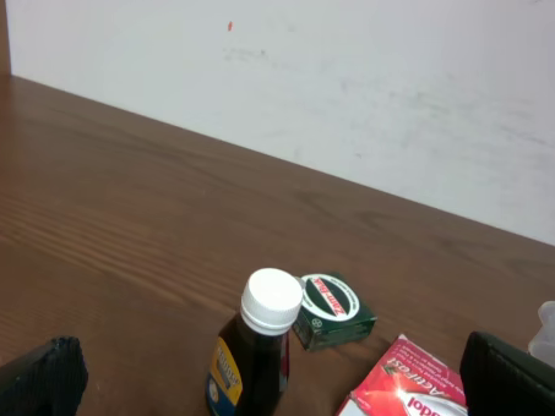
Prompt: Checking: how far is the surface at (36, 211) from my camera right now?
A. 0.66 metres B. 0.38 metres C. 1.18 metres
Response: B. 0.38 metres

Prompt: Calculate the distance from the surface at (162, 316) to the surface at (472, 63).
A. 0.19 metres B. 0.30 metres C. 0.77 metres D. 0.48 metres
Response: D. 0.48 metres

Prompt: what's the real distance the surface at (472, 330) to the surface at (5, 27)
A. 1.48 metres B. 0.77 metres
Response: B. 0.77 metres

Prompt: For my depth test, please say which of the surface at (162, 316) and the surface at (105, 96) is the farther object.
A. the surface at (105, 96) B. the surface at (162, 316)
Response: A. the surface at (105, 96)

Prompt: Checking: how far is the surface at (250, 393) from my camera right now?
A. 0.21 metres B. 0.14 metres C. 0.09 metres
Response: A. 0.21 metres

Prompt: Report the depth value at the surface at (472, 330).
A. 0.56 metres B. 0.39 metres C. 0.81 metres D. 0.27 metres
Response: B. 0.39 metres

